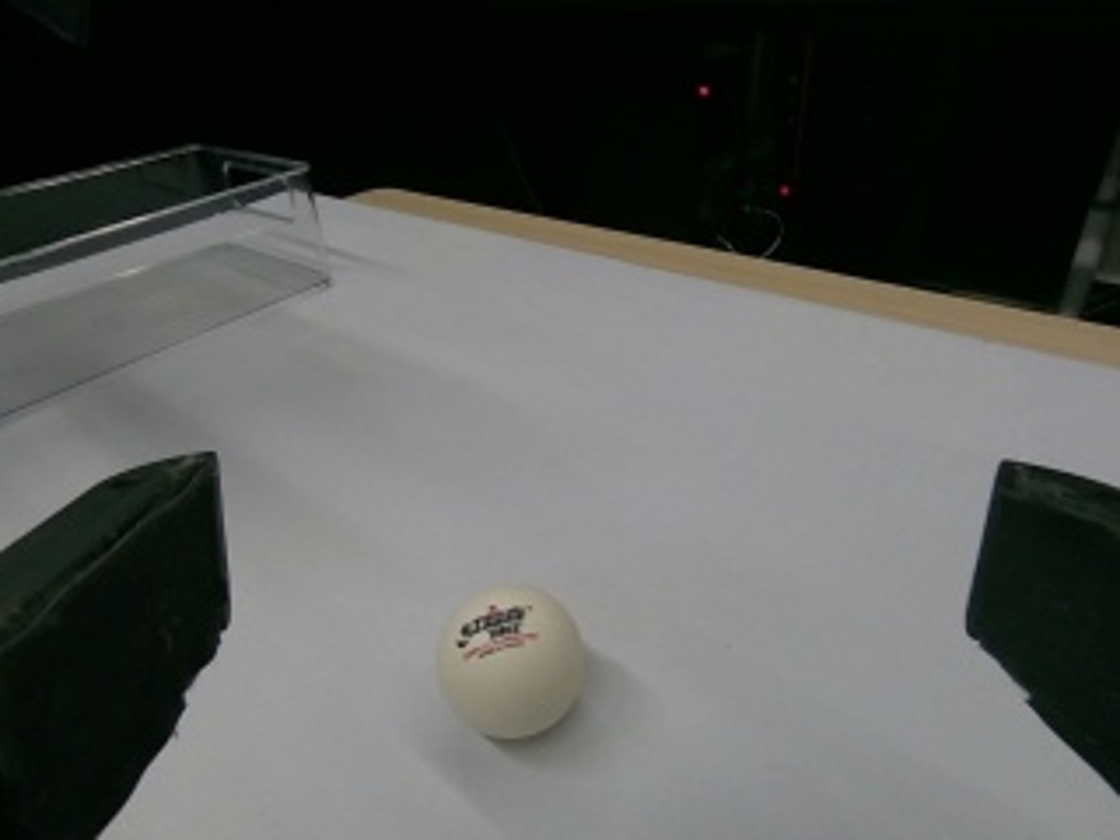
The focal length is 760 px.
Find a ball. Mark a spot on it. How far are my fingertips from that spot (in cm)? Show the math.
Where the fingertips would meet: at (580, 463), depth ≈ 11.2 cm
Ball: at (512, 663), depth ≈ 18.9 cm
Ahead = object depth - fingertip depth = 18.9 - 11.2 = 7.7 cm
Right of the fingertips ≈ -1.1 cm
Down from the fingertips ≈ 5.4 cm
Distance = sqrt(ahead^2 + right^2 + down^2) = sqrt(7.7^2 + (-1.1)^2 + 5.4^2) = 9.5 cm
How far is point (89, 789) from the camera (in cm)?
6.2
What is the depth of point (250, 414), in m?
0.37
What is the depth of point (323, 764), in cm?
21.0
